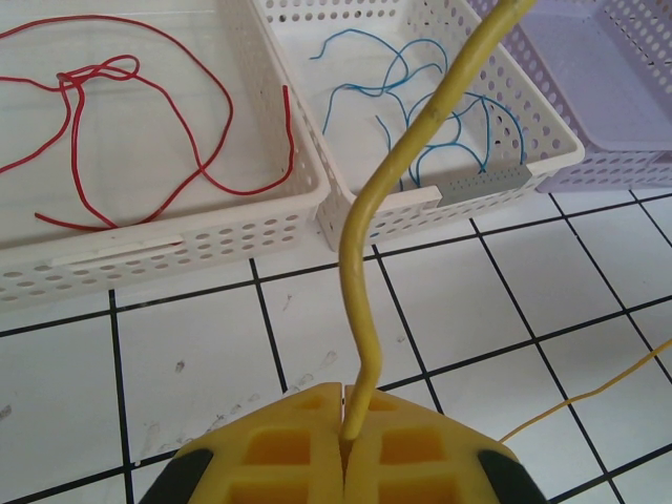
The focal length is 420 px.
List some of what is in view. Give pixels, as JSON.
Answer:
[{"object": "yellow cable", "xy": [389, 184]}]

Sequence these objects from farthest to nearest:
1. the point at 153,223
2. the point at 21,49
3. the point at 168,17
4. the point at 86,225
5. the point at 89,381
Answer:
the point at 168,17 > the point at 21,49 > the point at 86,225 > the point at 89,381 > the point at 153,223

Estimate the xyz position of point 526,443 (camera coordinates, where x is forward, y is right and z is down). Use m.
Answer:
(0.286, 0.134, 0.132)

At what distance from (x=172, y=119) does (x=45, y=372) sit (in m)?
0.23

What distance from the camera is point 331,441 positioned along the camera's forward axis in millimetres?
68

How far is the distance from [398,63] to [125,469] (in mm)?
449

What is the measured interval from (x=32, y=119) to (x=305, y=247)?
25.3cm

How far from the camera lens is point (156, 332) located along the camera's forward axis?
28.0cm

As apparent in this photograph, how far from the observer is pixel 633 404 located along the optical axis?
1.033ft

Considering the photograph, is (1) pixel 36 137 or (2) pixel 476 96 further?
(2) pixel 476 96

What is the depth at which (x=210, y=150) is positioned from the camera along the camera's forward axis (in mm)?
358

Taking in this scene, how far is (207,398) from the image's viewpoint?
265 millimetres

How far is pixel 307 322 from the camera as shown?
302 mm

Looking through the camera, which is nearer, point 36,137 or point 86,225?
point 86,225

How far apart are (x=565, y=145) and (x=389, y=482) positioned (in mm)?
348

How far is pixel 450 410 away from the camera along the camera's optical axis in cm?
28.9

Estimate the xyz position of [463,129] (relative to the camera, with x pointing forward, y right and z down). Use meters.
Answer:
(0.425, 0.133, -0.128)

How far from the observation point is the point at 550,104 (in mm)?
366
